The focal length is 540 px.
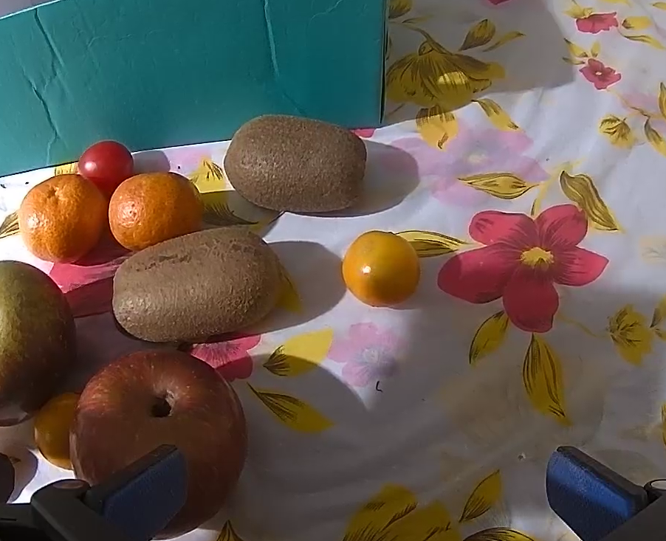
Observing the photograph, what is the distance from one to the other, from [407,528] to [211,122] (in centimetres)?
21.6

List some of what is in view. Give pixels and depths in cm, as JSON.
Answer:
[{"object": "cherry tomato", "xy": [105, 162], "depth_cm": 26.3}, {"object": "greenish apple", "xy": [1, 330], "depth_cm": 18.1}, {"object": "table", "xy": [653, 190], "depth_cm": 26.9}, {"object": "small orange fruit", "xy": [381, 268], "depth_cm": 22.2}, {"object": "teal box", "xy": [135, 57], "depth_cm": 23.4}, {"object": "red apple", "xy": [157, 420], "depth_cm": 17.0}]

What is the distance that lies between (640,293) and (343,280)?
0.144 m

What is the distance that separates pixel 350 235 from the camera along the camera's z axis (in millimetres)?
258

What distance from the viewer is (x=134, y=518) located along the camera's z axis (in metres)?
0.098

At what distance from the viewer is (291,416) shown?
21.6 centimetres

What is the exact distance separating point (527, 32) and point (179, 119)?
0.767ft

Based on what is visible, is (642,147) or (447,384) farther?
(642,147)

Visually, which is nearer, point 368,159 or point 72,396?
point 72,396

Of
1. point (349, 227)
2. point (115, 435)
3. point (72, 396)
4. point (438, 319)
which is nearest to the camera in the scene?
point (115, 435)

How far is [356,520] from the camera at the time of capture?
0.636 ft

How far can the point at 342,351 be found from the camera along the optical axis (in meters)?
0.230

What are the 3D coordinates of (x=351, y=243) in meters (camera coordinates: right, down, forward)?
(0.009, -0.013, 0.256)

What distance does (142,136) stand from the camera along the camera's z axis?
0.282 meters

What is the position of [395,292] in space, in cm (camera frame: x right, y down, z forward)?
(2.6, 0.9, 22.5)

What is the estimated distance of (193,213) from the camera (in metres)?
0.236

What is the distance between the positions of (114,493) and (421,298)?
16.9 centimetres

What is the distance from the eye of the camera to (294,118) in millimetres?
253
